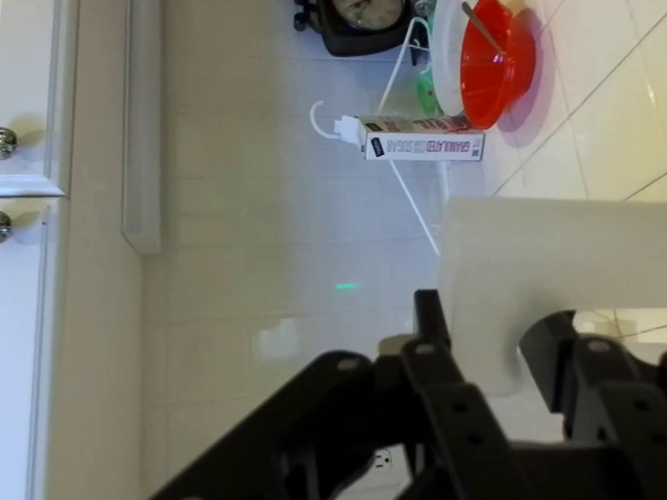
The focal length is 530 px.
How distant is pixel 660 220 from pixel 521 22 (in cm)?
54.9

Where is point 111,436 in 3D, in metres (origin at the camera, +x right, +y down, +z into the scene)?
(-0.242, 0.206, 0.615)

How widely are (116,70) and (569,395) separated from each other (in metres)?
0.739

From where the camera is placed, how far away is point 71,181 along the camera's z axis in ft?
1.749

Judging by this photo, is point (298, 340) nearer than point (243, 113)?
Yes

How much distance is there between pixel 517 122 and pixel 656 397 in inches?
23.51

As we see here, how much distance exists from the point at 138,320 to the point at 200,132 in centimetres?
31.4

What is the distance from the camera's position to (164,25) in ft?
3.067

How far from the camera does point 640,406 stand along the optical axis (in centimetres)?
9.1

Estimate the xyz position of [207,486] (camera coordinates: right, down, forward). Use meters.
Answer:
(-0.020, 0.037, 0.086)

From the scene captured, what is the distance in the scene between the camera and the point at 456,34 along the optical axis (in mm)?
785

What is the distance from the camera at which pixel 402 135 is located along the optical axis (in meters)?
0.718

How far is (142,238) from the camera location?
0.742 metres

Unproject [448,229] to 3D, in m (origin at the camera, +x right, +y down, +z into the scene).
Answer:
(0.034, -0.006, 0.153)

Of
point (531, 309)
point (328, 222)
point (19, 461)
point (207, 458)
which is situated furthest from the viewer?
point (328, 222)

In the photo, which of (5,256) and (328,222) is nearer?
(5,256)

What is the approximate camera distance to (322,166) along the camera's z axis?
90.2 centimetres

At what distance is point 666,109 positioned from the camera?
1.278 feet

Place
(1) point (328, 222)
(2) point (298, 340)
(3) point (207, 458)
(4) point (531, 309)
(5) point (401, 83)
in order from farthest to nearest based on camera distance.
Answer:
(5) point (401, 83) > (1) point (328, 222) > (2) point (298, 340) > (4) point (531, 309) > (3) point (207, 458)

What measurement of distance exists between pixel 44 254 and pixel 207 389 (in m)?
0.354

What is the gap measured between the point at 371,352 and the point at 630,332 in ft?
1.453

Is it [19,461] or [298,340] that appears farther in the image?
[298,340]

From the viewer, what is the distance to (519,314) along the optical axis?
148 mm
